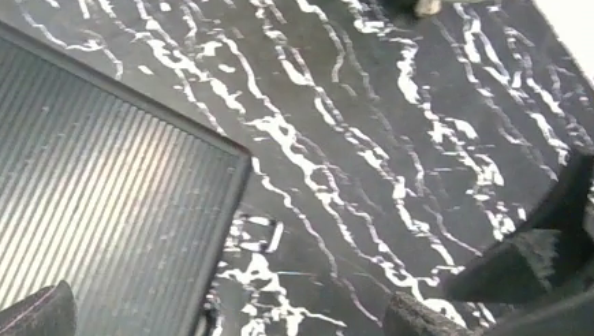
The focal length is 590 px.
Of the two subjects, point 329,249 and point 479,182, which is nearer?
point 329,249

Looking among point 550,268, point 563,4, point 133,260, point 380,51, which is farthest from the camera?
point 563,4

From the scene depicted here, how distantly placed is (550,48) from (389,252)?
0.357 metres

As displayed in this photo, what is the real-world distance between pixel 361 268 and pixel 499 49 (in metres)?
0.316

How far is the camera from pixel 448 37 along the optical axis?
63.6 centimetres

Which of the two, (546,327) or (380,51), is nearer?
(546,327)

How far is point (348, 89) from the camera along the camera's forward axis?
54.7 cm

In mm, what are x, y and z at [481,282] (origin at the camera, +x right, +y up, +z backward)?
(116, -73, -382)

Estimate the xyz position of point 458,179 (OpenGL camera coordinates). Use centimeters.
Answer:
(15.2, -1.3, -58.6)

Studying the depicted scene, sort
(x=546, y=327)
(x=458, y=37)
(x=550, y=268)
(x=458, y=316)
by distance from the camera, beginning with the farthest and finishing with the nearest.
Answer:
(x=458, y=37), (x=458, y=316), (x=550, y=268), (x=546, y=327)

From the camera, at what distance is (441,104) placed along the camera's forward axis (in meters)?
0.603

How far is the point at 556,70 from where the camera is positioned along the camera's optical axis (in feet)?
2.351

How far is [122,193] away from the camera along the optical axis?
0.347 meters

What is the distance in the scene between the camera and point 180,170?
14.60 inches

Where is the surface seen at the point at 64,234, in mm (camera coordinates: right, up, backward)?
(-132, -37, -322)

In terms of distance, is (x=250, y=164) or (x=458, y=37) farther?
(x=458, y=37)

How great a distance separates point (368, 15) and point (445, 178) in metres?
0.170

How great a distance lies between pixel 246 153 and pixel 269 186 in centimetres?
8.0

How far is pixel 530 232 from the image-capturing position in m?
0.369

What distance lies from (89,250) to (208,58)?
0.210 meters

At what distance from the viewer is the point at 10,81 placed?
1.092 ft

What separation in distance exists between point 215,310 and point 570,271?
0.231m

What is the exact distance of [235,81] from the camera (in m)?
0.488
